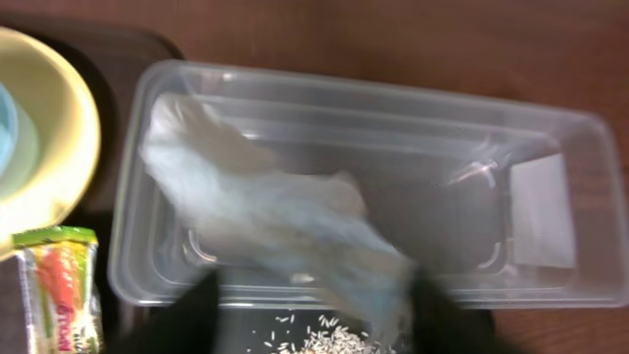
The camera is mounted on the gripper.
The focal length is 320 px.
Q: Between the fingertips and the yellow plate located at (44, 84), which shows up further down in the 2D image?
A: The fingertips.
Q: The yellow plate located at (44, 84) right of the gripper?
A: No
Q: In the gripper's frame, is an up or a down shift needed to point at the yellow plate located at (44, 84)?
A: Up.
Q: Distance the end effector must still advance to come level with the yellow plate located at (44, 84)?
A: 7.6 inches.
